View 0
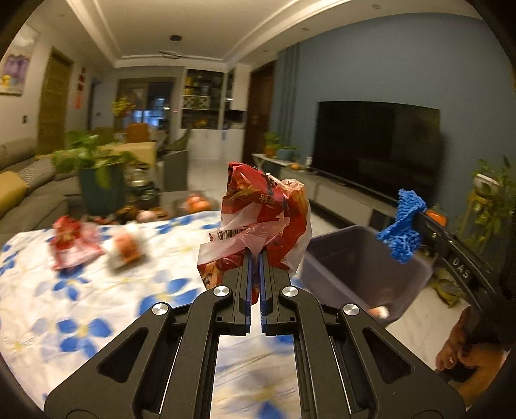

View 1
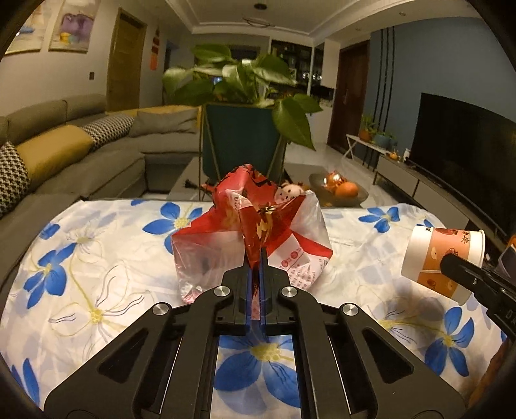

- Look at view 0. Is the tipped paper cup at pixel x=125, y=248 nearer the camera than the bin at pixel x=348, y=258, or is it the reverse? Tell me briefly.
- The tipped paper cup.
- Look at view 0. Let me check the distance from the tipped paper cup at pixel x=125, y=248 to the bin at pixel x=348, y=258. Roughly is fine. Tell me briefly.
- They're about 0.50 m apart.
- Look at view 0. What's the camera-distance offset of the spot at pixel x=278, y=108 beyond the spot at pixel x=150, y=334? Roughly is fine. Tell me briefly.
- About 3.03 m.
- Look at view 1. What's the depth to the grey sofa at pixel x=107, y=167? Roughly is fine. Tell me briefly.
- Around 0.82 m.
